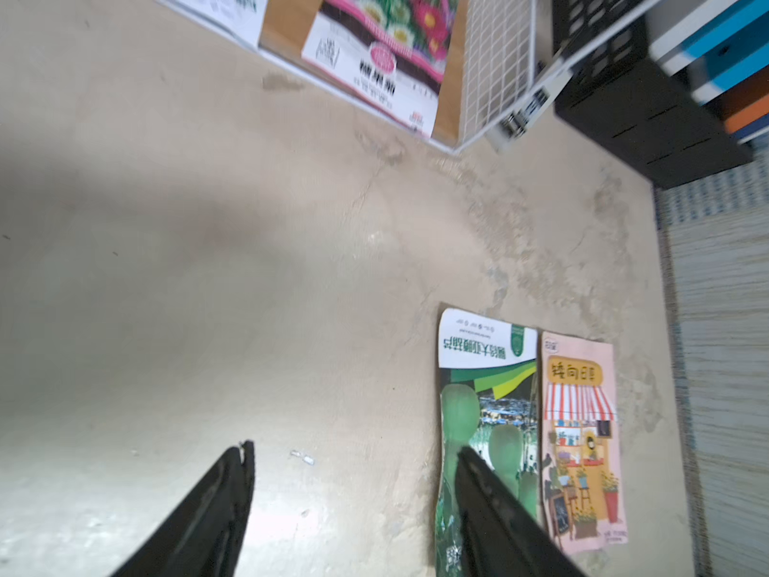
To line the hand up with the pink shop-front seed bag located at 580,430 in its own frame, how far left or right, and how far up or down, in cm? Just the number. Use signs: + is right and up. (21.3, -16.5)
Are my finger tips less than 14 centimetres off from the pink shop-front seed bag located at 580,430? no
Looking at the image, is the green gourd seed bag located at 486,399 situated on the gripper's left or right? right
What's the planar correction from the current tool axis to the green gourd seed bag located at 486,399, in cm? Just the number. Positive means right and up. (10.6, -10.6)
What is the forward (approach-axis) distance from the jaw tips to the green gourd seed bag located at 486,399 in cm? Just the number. 12.6
